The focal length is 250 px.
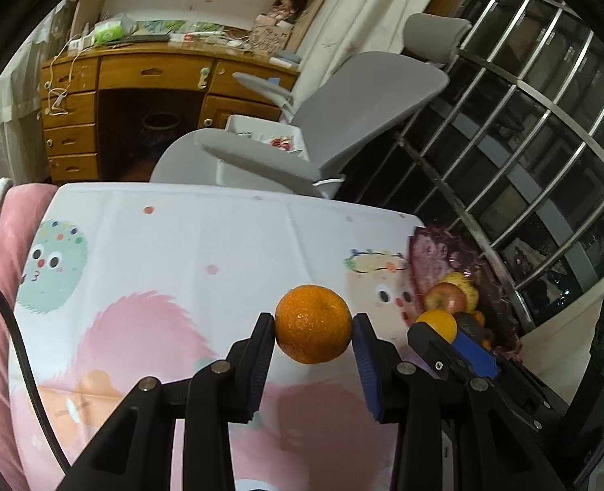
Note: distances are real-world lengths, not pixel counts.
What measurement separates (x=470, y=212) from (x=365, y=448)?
579 mm

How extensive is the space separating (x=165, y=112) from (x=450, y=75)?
4.459 feet

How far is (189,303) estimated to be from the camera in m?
0.212

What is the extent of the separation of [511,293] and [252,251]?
1.770 feet

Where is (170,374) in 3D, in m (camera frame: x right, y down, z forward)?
(-0.108, 0.103, 0.165)

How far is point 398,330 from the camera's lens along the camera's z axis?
0.942 ft

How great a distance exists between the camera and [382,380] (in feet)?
0.232

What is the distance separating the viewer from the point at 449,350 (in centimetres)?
11.4

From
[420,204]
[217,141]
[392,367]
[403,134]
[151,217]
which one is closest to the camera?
[392,367]

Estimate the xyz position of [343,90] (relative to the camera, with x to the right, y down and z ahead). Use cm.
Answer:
(11.4, -44.9, 61.7)

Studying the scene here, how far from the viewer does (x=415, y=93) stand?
389 mm

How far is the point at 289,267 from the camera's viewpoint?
286mm

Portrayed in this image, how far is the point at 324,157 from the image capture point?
538 mm

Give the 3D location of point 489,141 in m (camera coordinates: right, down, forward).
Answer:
(0.472, -0.273, 0.464)

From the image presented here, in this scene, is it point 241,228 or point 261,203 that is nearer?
point 241,228

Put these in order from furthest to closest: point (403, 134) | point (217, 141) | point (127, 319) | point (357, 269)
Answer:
1. point (403, 134)
2. point (217, 141)
3. point (357, 269)
4. point (127, 319)

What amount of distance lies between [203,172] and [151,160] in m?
0.878

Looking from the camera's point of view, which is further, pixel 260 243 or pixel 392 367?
pixel 260 243

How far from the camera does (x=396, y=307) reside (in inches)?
12.25

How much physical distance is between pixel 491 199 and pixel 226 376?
0.648 metres

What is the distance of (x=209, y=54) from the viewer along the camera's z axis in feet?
2.241

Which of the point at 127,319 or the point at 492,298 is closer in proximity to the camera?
the point at 127,319

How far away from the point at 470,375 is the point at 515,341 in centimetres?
33.7
